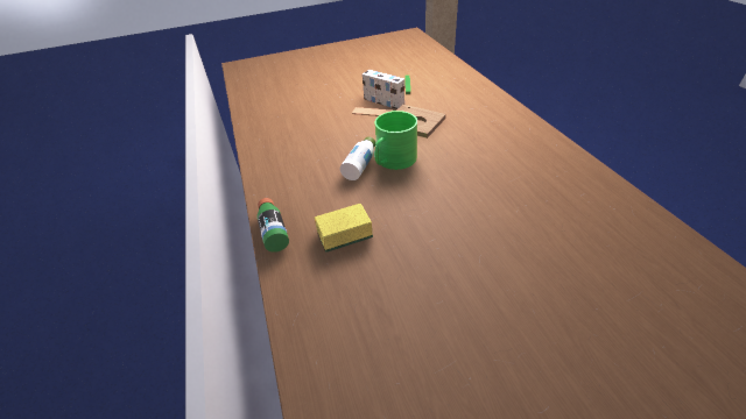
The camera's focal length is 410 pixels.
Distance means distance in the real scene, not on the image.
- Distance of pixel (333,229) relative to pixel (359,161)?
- 20.9 cm
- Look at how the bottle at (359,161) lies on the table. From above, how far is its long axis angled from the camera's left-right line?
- 69 deg
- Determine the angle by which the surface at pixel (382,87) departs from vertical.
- 0 deg
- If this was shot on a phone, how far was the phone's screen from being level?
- 48 deg
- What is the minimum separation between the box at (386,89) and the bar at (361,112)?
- 1.4 cm
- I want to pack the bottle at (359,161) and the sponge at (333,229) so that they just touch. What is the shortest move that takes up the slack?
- 11.4 cm
